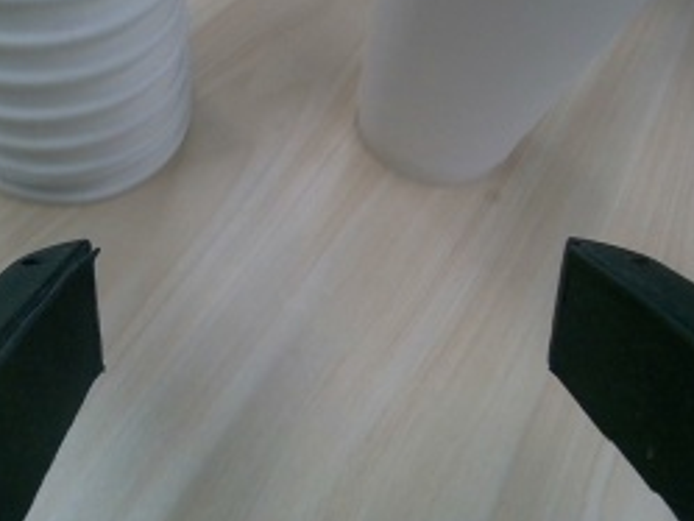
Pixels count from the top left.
- From where this photo was taken, how far away is the cup at x=500, y=26 in cm? No need to be exact. Leave out the unit.
= 17
- depth of pixel x=583, y=252
[cm] No need to be exact. Leave out the unit.
= 9
- Is pixel x=324, y=37 nearer the camera than pixel x=121, y=280 is?
= No.
- How far does the camera sit from pixel x=639, y=135 in cm? No need to be exact. Leave out the unit.
= 27
